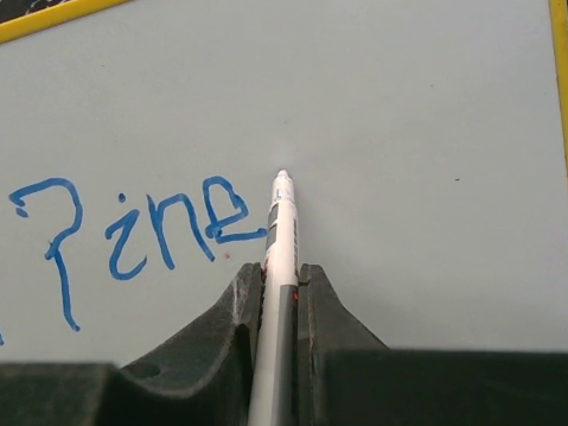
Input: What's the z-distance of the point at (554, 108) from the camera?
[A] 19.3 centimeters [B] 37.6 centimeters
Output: A
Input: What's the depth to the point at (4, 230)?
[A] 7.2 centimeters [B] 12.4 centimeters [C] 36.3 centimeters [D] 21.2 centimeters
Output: D
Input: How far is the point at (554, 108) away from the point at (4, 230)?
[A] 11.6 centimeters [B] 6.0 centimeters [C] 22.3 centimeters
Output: C
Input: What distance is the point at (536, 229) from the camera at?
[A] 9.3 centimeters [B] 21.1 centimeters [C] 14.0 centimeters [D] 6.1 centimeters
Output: B
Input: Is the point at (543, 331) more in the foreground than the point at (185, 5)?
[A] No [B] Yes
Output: A
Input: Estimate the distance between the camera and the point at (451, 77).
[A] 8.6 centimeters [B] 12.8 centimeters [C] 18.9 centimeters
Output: C
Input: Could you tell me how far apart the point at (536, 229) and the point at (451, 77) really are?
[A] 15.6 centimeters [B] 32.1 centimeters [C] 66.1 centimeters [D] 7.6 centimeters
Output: D
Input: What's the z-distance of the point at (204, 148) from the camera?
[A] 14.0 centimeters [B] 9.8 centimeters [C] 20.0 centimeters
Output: C
